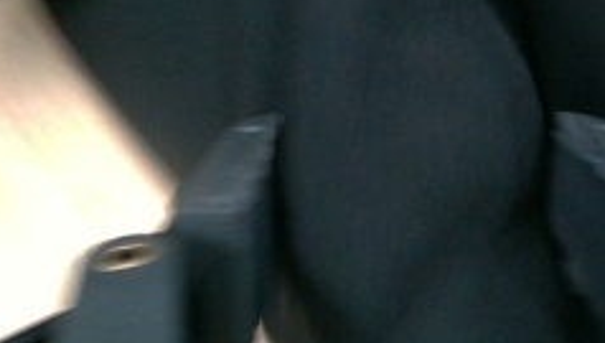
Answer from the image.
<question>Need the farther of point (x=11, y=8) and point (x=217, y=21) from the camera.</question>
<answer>point (x=11, y=8)</answer>
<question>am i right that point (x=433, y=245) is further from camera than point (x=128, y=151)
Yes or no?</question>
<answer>No</answer>
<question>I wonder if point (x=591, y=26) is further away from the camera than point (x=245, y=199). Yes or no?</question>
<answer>Yes</answer>
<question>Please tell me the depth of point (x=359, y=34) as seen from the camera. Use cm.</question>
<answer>10.2</answer>
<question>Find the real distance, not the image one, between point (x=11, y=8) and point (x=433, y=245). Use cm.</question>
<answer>17.3</answer>
